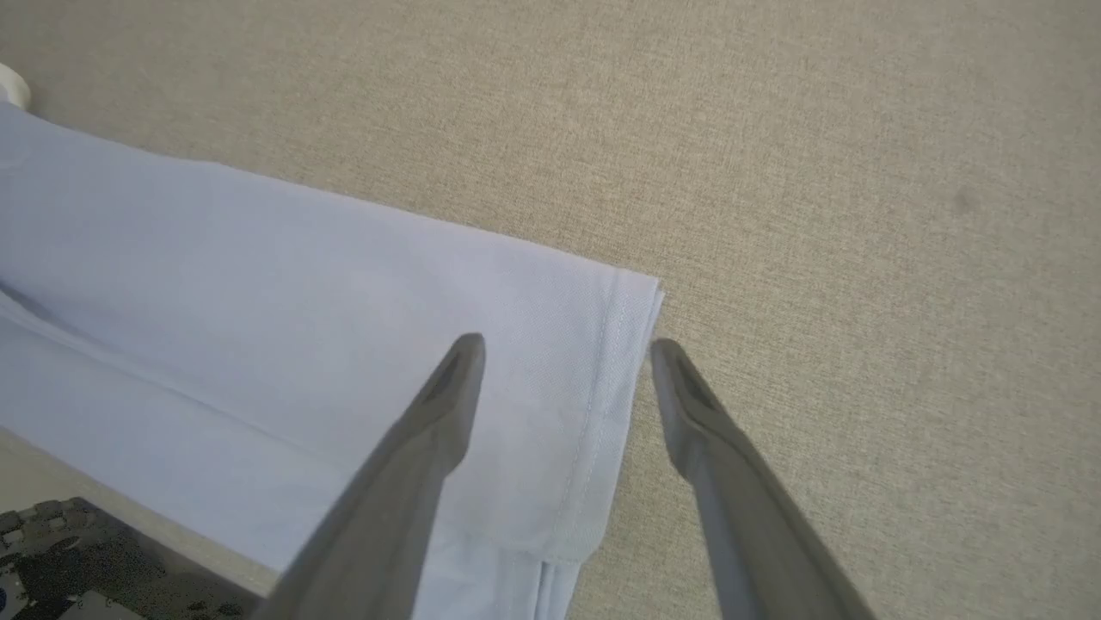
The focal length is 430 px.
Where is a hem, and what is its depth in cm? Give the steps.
Pixel: (602, 405)
Opposite edges: (567, 563), (646, 277)
Apparent size = √((646 - 567)² + (563 - 277)²) = 297 px
Physical size ≈ 12.2 cm
Depth = focal length × physical size / apparent size = 430 × 12.2 / 297 = 17.7 cm
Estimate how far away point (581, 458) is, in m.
0.175
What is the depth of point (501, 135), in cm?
21.1
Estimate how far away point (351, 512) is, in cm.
6.0
